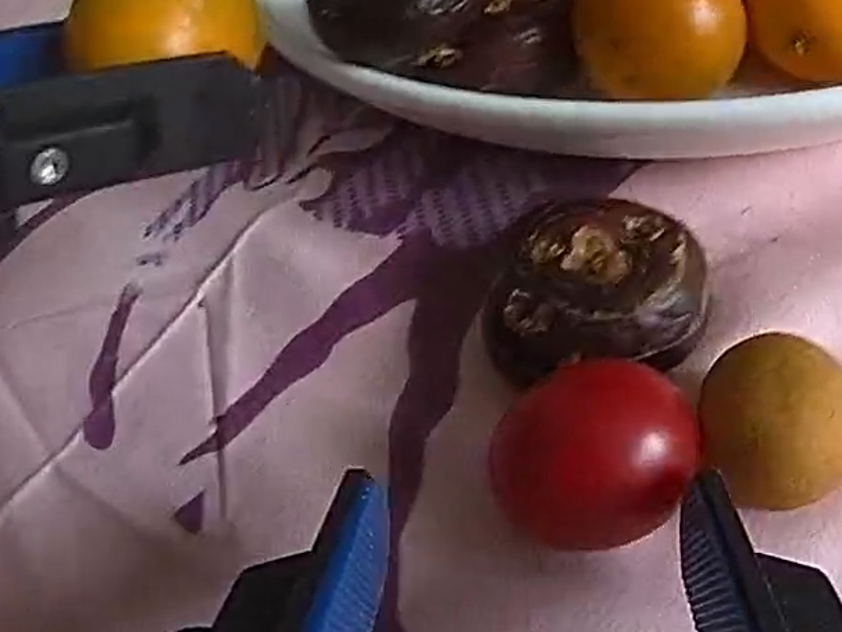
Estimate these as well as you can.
Query: Is the width of the red tomato seen at (x=596, y=456) larger than 2 cm?
Result: Yes
Query: In the photo, compared with the dark brown fruit seen at (x=596, y=279), is the red tomato seen at (x=596, y=456) down or up?
Result: Down
Query: Which lateral direction should the dark brown fruit seen at (x=596, y=279) be displaced in so that it is horizontally centred in the frame, the camera remaining stationary?
Result: Left
